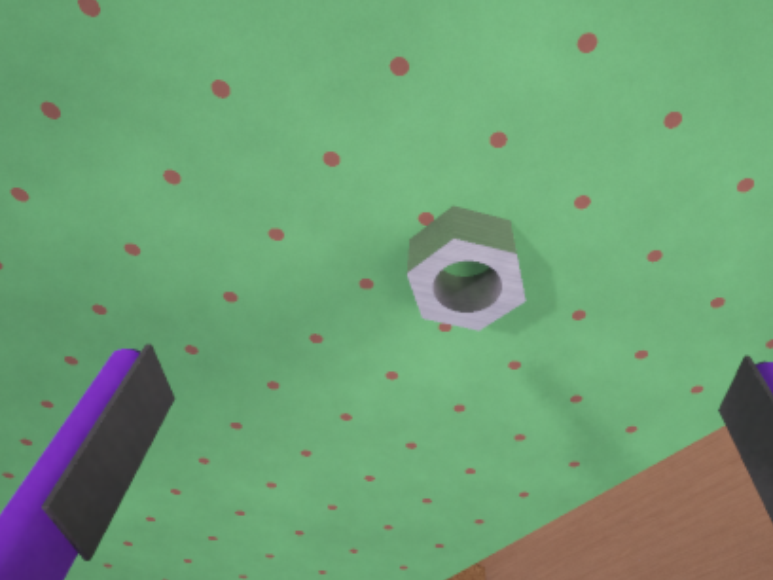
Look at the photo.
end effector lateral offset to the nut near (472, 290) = Right by 1cm
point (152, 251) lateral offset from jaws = Left by 11cm
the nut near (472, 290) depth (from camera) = 20cm
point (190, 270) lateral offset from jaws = Left by 10cm
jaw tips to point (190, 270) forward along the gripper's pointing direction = 10cm
